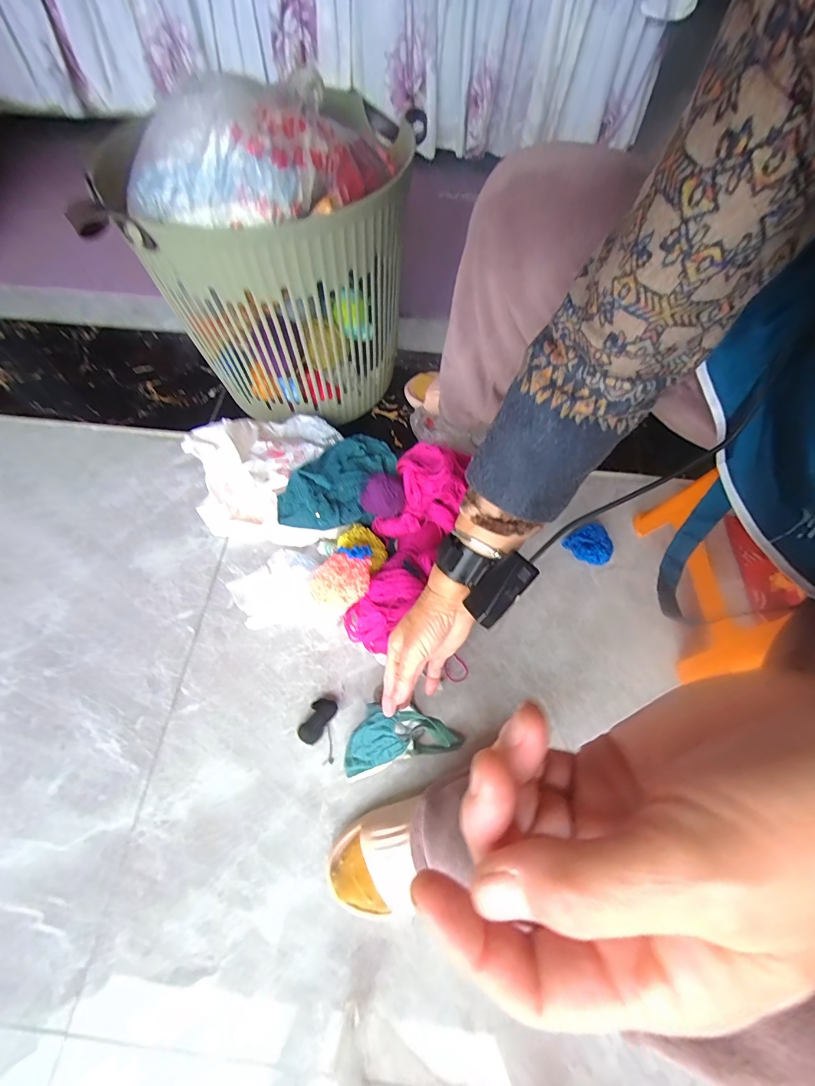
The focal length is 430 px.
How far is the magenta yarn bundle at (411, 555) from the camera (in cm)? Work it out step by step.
Edge pixels: (444, 447), (350, 640)
Real size: about 31.6 cm
Size in pixels = sqrt((444 - 350)^2 + (640 - 447)^2) = 215 px
Distance = focal length * real size / size in pixels = 430 * 31.6 / 215 = 63.2 cm
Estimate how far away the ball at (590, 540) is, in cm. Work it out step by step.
Edge pixels: (565, 549), (603, 526)
Real size: about 7.3 cm
Size in pixels = sqrt((603 - 565)^2 + (549 - 526)^2) = 44 px
Distance = focal length * real size / size in pixels = 430 * 7.3 / 44 = 71.3 cm
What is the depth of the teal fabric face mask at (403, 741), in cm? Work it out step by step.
Edge pixels: (344, 769), (463, 735)
Real size: about 14.5 cm
Size in pixels = sqrt((463 - 344)^2 + (769 - 735)^2) = 124 px
Distance = focal length * real size / size in pixels = 430 * 14.5 / 124 = 50.3 cm
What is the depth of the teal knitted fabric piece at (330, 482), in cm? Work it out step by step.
Edge pixels: (292, 473), (396, 473)
Real size: about 15.9 cm
Size in pixels = 396 - 292 = 104 px
Distance = focal length * real size / size in pixels = 430 * 15.9 / 104 = 65.7 cm
